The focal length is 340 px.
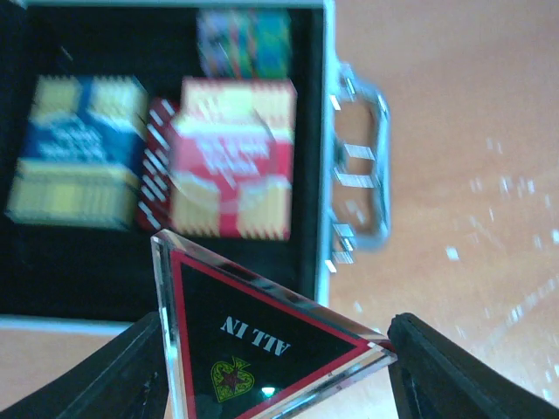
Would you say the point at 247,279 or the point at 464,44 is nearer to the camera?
the point at 247,279

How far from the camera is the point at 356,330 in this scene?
0.086 meters

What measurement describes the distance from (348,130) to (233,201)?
9.1 centimetres

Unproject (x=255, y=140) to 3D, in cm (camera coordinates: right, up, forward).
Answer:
(-1.2, 3.9, 19.3)

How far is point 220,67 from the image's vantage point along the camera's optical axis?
20.0cm

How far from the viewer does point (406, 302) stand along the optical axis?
20.5 centimetres

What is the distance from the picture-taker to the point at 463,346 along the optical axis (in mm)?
199

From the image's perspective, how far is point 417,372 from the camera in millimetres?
73

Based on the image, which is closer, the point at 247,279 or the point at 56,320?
the point at 247,279

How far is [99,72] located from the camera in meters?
0.219

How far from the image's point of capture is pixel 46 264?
0.201 metres

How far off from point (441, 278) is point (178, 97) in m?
0.196

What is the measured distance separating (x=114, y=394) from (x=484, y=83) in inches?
10.26

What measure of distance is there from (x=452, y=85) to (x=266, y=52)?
127mm

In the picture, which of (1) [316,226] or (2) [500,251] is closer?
(1) [316,226]

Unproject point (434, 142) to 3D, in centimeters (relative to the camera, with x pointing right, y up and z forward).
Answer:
(10.2, 4.4, 21.9)

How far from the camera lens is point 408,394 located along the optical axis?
0.080m
